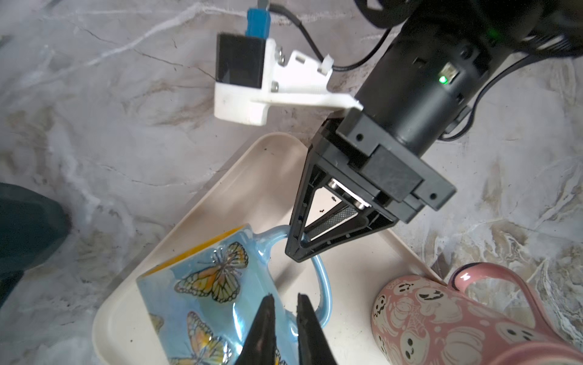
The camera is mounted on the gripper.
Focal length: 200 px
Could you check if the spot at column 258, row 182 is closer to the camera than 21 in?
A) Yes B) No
A) Yes
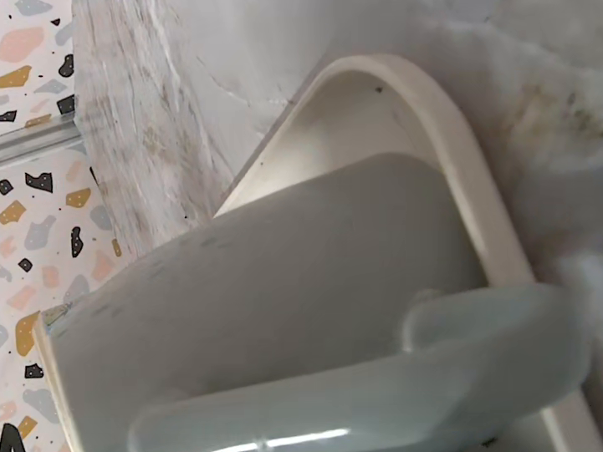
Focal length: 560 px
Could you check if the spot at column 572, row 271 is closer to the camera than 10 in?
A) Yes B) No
A) Yes
